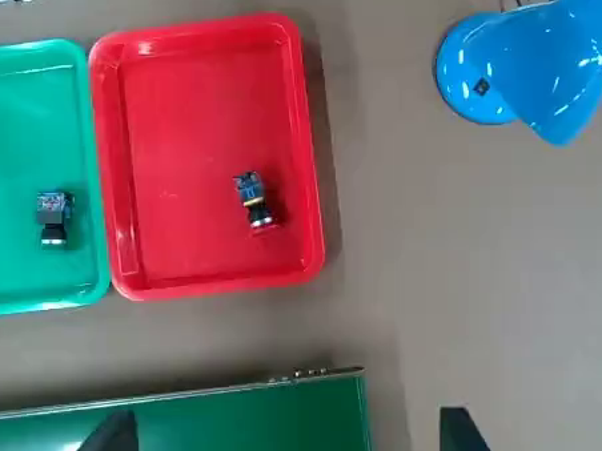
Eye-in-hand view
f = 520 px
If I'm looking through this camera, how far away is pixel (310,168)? 62.2 cm
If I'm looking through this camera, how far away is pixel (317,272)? 62.0 cm
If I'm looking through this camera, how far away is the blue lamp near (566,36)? 33.3 cm
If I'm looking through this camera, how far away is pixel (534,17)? 34.1 cm
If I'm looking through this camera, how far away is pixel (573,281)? 62.6 cm
